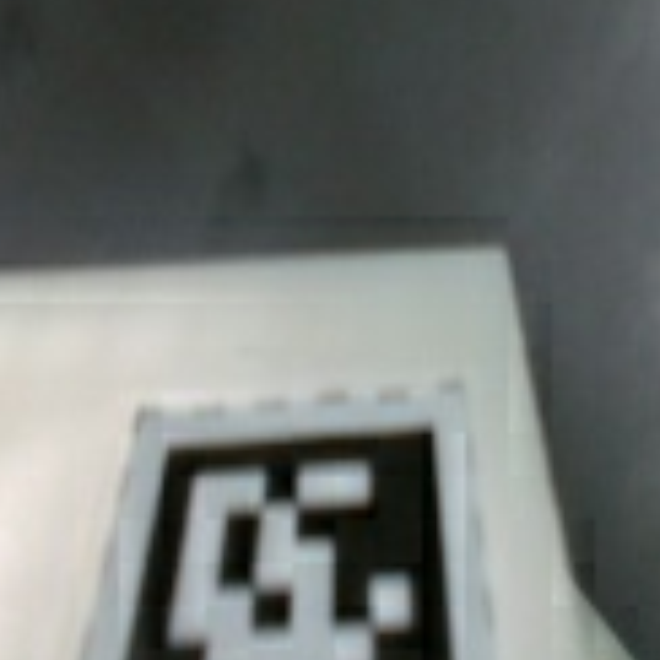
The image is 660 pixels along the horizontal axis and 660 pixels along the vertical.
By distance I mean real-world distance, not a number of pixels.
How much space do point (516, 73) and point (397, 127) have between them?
0.020m

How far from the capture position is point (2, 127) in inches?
5.73

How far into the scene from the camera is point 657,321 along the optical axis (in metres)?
0.151

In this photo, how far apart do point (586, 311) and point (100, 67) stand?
87mm

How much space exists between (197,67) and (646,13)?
73 millimetres

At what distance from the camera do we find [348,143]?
0.144 m

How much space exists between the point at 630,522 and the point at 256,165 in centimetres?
8.2

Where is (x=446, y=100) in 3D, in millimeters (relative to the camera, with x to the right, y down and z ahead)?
(19, -22, 141)

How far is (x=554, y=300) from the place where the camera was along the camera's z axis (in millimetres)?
150

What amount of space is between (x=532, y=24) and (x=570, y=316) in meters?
0.032

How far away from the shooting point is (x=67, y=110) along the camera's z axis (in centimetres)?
14.4

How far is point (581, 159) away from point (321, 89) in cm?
4.5

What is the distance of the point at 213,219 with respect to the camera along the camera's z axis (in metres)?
0.148

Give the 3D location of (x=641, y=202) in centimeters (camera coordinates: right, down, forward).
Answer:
(5.4, -1.2, 14.4)

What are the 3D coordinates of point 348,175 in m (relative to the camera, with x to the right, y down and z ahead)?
(0.003, -0.015, 0.145)

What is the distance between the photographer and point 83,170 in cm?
14.7

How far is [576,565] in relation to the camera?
0.166 meters

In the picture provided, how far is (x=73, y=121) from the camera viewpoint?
14.5 cm
